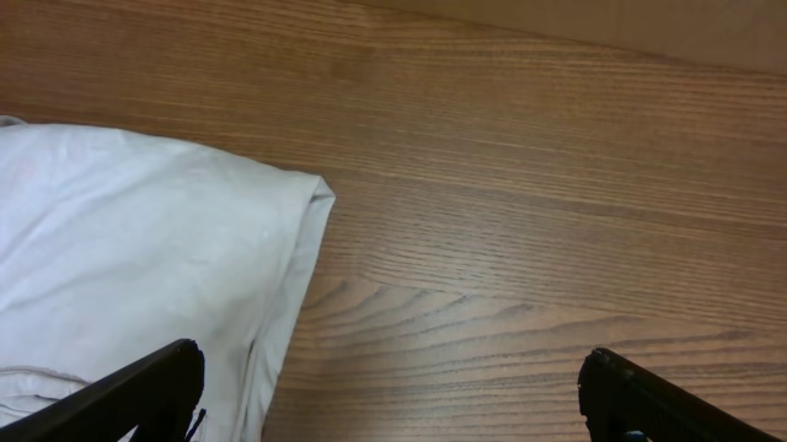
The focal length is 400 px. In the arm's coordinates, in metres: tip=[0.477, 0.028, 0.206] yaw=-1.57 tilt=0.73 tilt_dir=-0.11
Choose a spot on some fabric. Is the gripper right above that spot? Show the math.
Fabric: at (162, 232)
Spot straight below the gripper: (363, 341)
Gap right in the picture ≈ -0.135 m
Gap up in the picture ≈ 0.067 m
Picture right, in the arm's axes = (cos(yaw), sin(yaw)) = (cos(-1.57), sin(-1.57)) = (0.001, -1.000)
Picture up, in the arm's axes = (-sin(yaw), cos(yaw)) = (1.000, 0.001)
Move = gap right × picture right + gap up × picture up = -0.135 × (0.001, -1.000) + 0.067 × (1.000, 0.001) = (0.067, 0.135) m
Goal = tip + move = (0.477, 0.028) + (0.067, 0.135) = (0.544, 0.163) m
Length of the move = √(0.067² + 0.135²) = 0.151 m
Lined up (within 0.02 m)? 0.151 ≥ 0.02, so no
